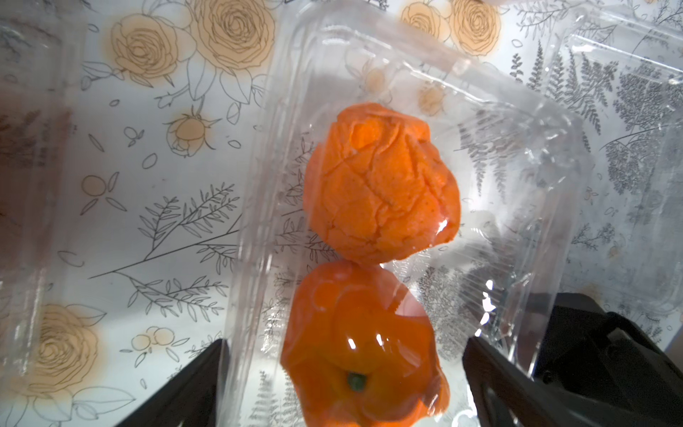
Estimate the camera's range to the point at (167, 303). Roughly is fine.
12 cm.
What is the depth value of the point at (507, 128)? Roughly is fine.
17 cm.
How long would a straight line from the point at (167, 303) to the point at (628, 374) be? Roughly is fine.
26 cm.
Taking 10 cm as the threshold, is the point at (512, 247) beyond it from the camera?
Yes.
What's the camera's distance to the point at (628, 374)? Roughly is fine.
13 cm.
